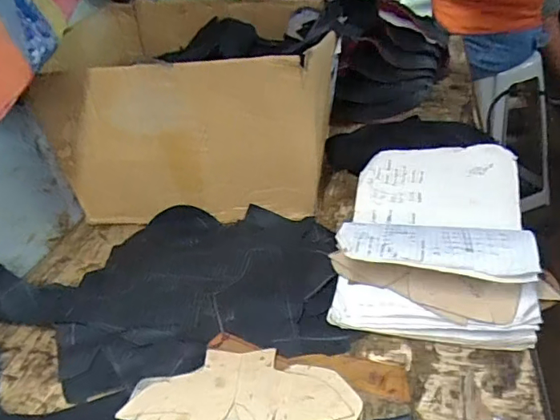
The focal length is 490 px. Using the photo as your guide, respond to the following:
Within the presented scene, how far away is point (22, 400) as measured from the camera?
0.510m

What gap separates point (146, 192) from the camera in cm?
68.6

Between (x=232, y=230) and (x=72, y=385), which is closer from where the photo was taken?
(x=72, y=385)

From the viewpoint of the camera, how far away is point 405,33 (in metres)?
0.917

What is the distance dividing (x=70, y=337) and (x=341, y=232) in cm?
31.6

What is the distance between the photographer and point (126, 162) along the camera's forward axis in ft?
2.149

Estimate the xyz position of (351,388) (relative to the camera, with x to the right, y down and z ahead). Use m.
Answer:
(0.066, 0.164, 0.460)

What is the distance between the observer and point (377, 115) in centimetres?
95.0

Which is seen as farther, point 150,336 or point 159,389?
point 150,336

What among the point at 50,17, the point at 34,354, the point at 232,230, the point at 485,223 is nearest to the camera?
the point at 50,17

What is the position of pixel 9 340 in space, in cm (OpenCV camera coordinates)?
(-31.4, 15.1, 58.5)

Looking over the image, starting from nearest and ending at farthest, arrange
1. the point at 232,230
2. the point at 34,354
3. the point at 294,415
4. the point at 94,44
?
the point at 294,415, the point at 34,354, the point at 232,230, the point at 94,44

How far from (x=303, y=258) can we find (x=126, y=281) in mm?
215

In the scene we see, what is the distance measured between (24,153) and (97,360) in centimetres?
32.2

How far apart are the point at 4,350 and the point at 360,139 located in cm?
54.5

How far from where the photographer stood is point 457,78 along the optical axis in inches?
39.55

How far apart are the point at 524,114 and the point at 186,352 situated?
2074 millimetres

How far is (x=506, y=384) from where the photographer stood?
0.444 metres

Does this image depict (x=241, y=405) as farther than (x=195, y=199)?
No

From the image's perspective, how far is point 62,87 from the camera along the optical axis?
59.5cm

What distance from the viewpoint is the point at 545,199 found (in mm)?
1808

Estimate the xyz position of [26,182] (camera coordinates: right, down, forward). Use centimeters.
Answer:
(-34.8, -3.8, 68.5)

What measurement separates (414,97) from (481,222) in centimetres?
41.8
